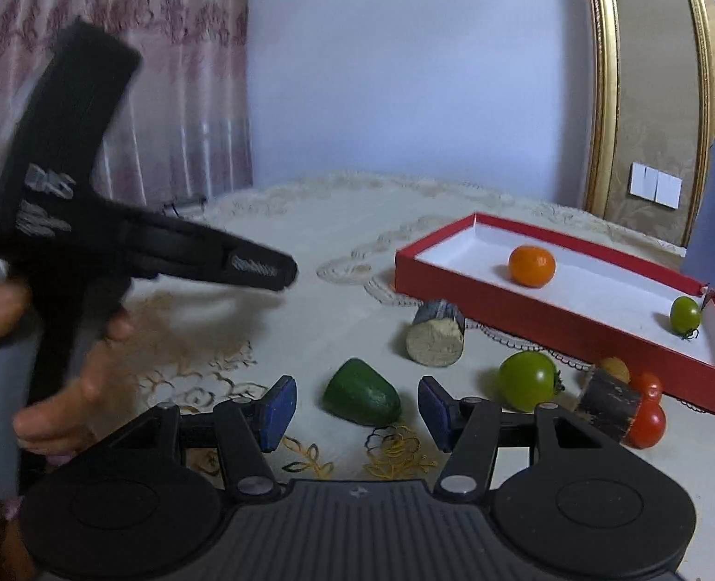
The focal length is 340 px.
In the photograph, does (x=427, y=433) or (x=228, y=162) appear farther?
(x=228, y=162)

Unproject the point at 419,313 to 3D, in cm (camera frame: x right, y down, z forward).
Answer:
(3.8, 1.4, 20.9)

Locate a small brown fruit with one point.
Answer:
[614,368]

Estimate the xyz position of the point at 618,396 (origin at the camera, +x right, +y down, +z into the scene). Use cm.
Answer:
(12.8, 5.1, 12.8)

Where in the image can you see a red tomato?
[647, 420]

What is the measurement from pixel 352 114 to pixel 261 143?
41.6 cm

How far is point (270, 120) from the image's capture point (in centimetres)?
120.4

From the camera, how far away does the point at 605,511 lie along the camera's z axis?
0.128 feet

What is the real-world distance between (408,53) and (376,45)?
11.6 centimetres

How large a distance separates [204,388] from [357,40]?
3.868 feet

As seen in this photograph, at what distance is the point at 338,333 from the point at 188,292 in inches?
6.05

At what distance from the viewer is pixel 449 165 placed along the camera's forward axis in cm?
100.4

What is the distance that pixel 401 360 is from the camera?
20.8cm

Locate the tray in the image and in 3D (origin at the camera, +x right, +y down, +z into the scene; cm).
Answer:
(547, 325), at (12.8, 2.3, 20.9)

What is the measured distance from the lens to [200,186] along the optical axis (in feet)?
3.880

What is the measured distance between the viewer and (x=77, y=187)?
0.079 m

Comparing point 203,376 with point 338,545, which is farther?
point 203,376

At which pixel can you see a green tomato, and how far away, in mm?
(527, 380), 158 mm

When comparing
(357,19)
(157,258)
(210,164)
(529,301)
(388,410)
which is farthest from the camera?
(210,164)

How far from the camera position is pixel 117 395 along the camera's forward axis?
16.8 centimetres

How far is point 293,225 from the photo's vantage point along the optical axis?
1.508 ft
